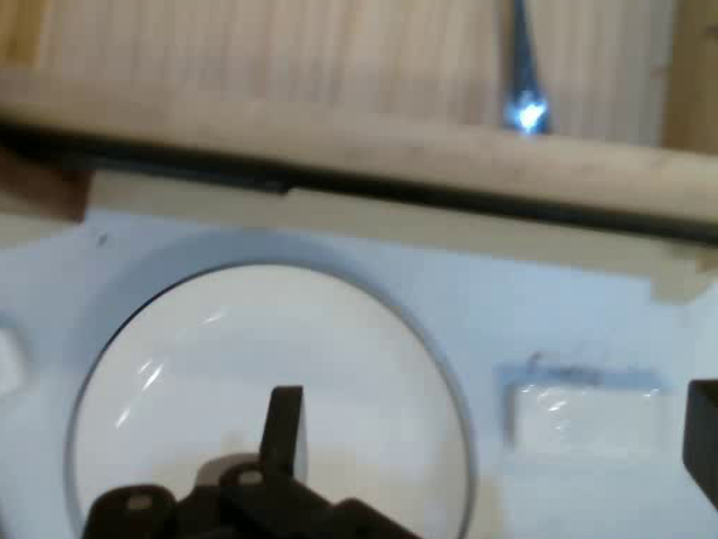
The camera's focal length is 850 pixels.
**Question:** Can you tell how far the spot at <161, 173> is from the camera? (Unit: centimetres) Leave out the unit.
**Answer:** 35.5

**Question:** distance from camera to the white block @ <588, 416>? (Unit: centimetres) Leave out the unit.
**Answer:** 40.2

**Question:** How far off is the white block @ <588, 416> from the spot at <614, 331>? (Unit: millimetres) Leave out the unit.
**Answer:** 42

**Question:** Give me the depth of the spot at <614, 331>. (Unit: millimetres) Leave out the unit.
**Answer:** 410

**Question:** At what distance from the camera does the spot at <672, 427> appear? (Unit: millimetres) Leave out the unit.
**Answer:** 402

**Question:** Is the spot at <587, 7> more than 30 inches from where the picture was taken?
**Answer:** No

